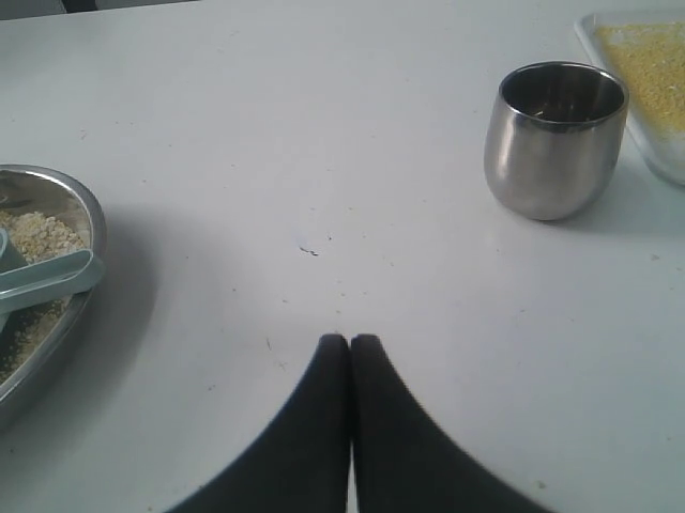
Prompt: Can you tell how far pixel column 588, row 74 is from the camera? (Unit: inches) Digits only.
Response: 12.2

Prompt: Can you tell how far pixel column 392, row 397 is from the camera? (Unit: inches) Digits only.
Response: 3.5

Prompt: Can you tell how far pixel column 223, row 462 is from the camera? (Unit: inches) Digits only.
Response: 9.3

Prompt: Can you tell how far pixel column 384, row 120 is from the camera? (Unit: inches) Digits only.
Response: 16.9

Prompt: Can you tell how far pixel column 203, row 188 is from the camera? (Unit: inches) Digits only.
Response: 15.1

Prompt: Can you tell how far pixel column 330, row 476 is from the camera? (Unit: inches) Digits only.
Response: 2.6

